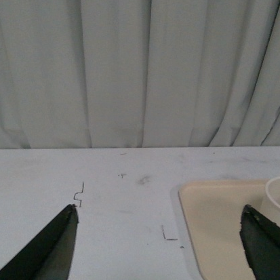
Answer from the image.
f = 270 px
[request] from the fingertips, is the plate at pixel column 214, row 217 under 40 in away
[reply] yes
